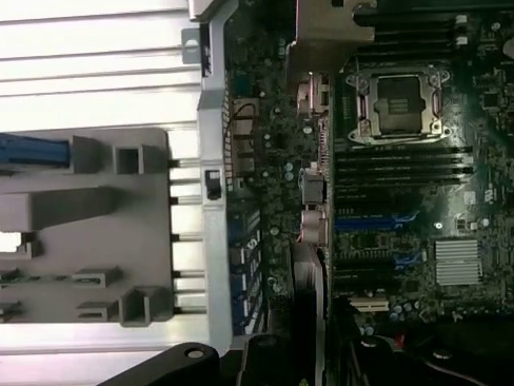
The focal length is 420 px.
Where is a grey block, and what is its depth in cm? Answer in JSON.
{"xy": [30, 211], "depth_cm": 30.5}
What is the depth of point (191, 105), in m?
0.44
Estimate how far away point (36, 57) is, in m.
0.45
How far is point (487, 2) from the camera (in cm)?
39.6
